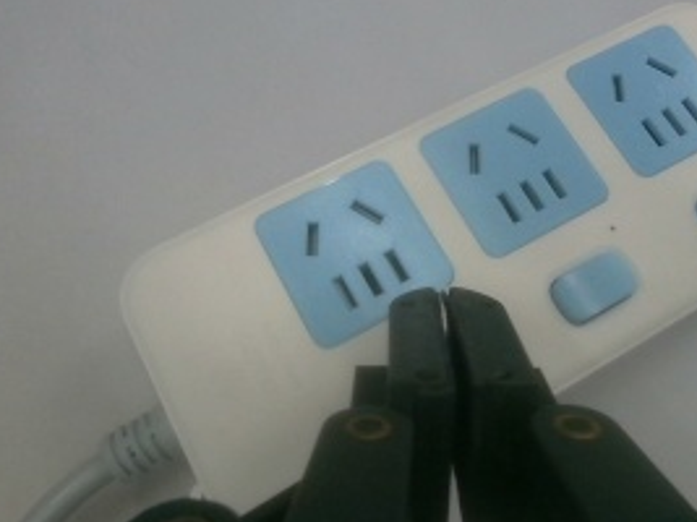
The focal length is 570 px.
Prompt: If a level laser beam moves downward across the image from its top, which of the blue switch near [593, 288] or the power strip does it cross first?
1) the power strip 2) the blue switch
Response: 1

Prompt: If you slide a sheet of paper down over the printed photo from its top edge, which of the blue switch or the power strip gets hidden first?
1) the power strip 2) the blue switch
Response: 1

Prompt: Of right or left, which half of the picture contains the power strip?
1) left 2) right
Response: 2

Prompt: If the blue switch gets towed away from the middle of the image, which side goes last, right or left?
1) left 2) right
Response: 1

